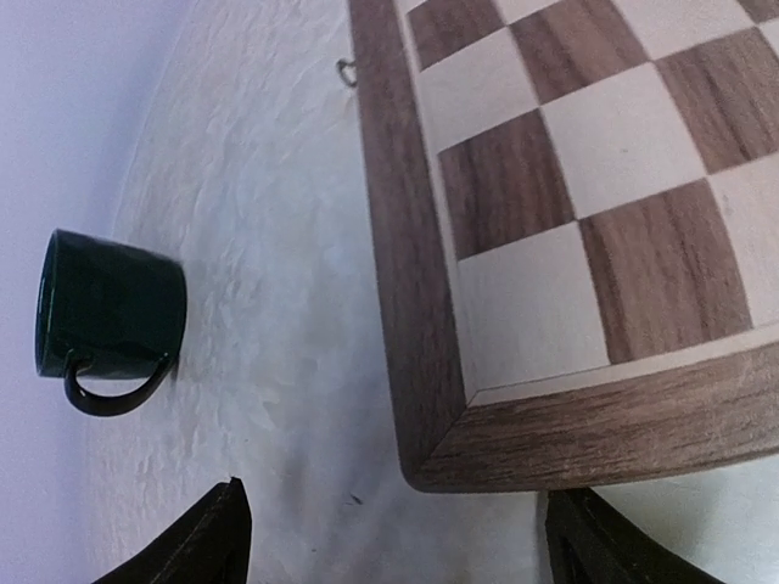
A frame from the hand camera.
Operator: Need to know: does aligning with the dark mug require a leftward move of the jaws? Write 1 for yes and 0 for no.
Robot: 1
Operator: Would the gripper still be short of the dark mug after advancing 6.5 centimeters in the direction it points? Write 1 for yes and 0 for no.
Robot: 1
